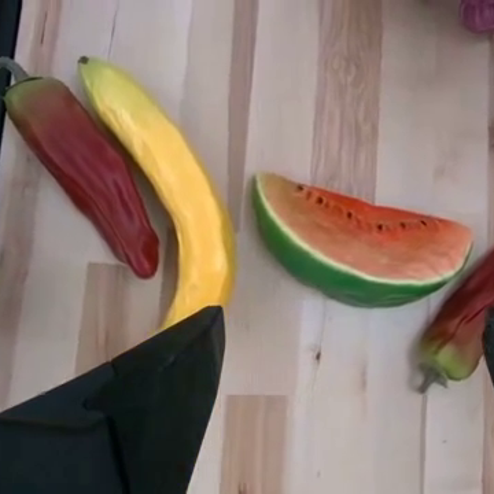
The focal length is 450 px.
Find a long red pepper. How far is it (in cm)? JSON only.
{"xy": [77, 165], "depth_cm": 24.5}
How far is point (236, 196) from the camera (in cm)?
28.8
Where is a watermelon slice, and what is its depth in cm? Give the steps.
Position in the image: (357, 239)
Opposite edges: (257, 225), (455, 276)
Apparent span = √((455 - 257)² + (276 - 225)²) = 204 px
Real span ≈ 12.5 cm
Depth = focal length × real span / apparent span = 450 × 12.5 / 204 = 27.6 cm
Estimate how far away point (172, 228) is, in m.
0.274
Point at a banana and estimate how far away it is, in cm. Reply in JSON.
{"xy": [165, 180], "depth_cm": 24.8}
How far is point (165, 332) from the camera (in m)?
0.088
